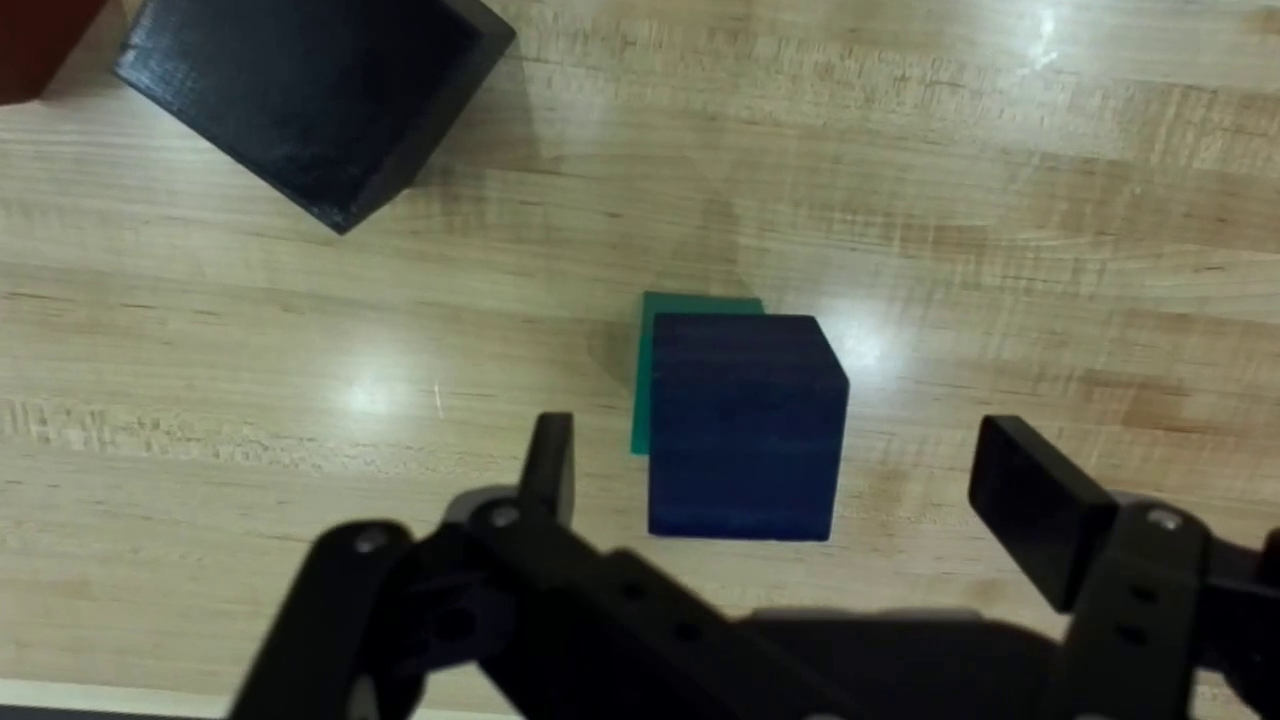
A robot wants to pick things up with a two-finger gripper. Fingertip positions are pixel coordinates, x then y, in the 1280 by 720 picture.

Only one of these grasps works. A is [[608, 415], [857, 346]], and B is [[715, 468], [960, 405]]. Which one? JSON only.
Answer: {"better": "A", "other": "finger_hits_object"}

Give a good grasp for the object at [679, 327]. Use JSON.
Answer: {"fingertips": [[608, 409], [851, 416]]}

